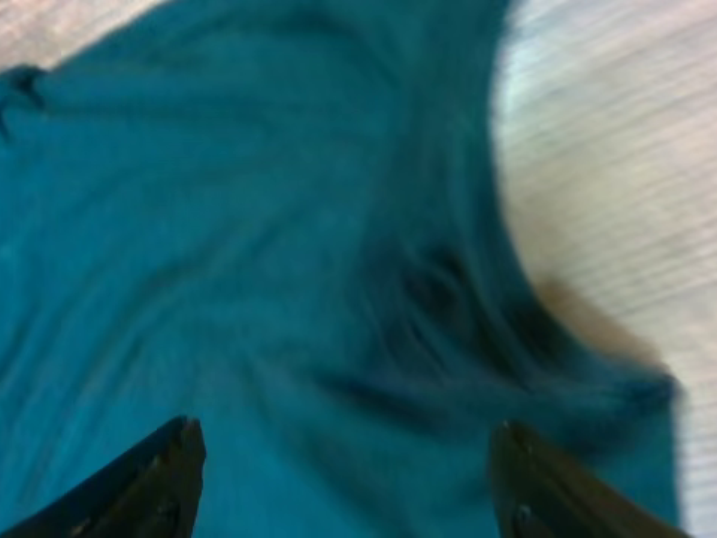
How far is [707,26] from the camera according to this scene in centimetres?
15.1

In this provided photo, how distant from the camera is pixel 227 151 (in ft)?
0.600

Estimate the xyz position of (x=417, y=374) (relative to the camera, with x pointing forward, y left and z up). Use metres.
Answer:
(0.189, -0.023, -0.041)

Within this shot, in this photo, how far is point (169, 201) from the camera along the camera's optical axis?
191 millimetres

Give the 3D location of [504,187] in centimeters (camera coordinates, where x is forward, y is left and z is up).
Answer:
(17.0, -5.1, 2.8)

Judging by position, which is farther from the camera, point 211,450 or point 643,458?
point 211,450

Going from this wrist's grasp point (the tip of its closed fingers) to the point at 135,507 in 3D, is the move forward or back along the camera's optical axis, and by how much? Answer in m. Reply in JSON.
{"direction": "back", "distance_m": 0.029}

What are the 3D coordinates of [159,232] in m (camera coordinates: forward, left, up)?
(0.195, 0.081, 0.015)

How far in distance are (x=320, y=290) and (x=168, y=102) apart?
93mm

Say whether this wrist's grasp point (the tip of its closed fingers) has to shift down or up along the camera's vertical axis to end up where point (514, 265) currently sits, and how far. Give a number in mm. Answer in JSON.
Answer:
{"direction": "up", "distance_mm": 36}

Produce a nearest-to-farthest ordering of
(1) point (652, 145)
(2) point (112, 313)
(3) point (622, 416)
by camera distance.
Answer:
(1) point (652, 145)
(3) point (622, 416)
(2) point (112, 313)

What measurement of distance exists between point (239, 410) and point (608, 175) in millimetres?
169

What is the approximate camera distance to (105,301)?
0.675 feet

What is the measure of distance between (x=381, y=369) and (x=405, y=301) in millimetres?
30

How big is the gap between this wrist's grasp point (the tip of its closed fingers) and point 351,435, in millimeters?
112

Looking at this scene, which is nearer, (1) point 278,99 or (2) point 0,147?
(1) point 278,99

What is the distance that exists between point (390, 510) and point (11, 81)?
237mm

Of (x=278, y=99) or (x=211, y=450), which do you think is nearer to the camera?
(x=278, y=99)

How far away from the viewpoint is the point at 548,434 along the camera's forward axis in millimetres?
186

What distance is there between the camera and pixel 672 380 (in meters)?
0.175

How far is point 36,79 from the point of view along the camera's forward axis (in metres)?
0.189

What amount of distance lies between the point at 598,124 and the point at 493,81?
37 mm

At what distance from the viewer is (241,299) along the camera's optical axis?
0.196 meters

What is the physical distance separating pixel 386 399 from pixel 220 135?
121 mm

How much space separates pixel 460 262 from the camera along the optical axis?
177 millimetres

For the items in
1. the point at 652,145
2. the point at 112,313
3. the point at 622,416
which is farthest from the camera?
the point at 112,313

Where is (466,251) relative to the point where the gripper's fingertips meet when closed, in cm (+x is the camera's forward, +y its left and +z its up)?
(8.2, -4.2, 4.1)
